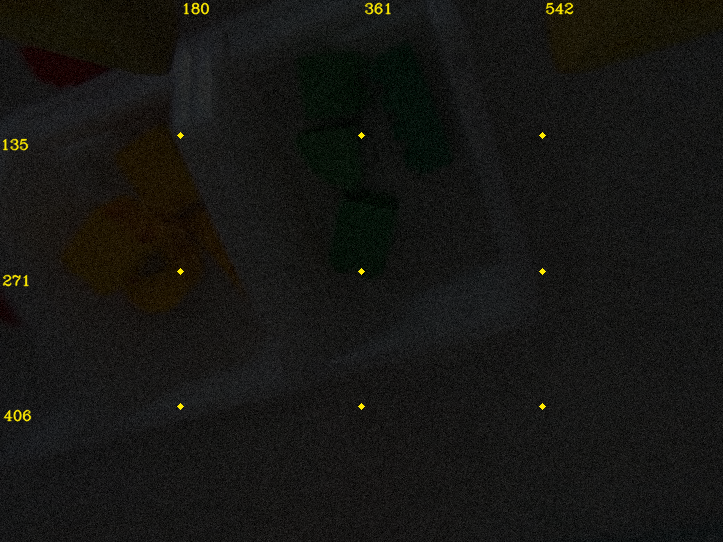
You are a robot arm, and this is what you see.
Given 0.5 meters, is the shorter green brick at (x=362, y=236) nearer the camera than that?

Yes

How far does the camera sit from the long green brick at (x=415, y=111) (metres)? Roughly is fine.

Roughly 0.27 meters

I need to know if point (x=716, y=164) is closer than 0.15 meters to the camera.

No

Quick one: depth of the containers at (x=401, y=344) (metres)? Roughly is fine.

Roughly 0.27 meters

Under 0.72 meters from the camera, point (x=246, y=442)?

Yes

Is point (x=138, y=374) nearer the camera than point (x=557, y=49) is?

No

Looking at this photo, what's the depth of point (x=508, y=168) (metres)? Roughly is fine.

Roughly 0.31 meters

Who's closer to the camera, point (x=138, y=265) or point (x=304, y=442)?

Point (x=138, y=265)

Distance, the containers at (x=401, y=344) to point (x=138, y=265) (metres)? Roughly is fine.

Roughly 0.14 meters

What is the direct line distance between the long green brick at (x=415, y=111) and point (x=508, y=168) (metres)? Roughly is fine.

Roughly 0.07 meters

